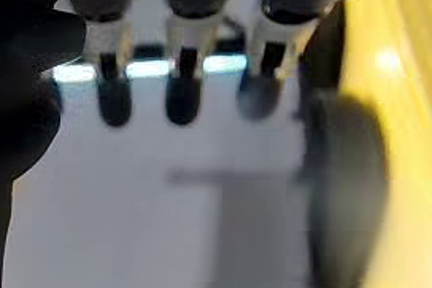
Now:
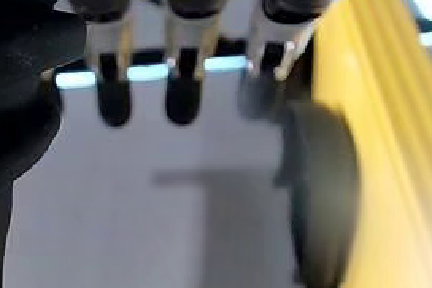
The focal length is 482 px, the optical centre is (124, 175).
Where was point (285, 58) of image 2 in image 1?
on the gripper
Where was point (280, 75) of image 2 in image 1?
on the gripper
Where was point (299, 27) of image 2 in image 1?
on the gripper
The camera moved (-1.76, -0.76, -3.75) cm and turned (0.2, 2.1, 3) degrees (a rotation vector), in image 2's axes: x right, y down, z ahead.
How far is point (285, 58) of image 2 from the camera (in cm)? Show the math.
In image 1: it moves with the camera, so can't triangulate
Depth by eye ≈ 16.3 cm
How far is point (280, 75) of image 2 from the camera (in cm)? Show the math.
In image 1: it moves with the camera, so can't triangulate
Depth by eye ≈ 17.3 cm
